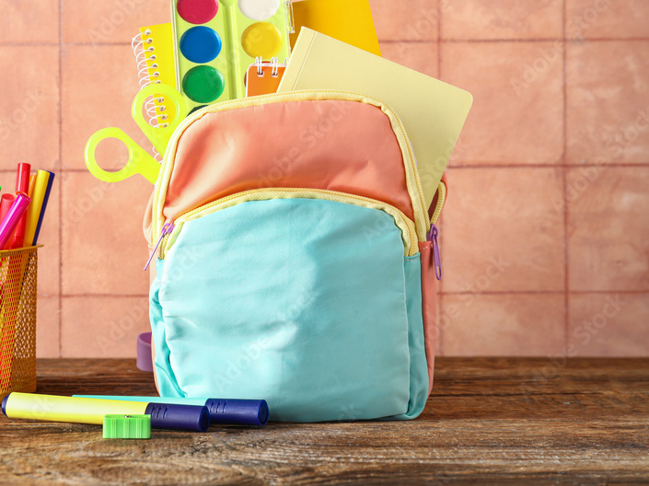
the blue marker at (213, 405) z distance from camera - 582 millimetres.
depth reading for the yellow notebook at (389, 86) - 636 millimetres.
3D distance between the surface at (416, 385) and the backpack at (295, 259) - 117 millimetres.
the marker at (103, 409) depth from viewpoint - 580 millimetres.
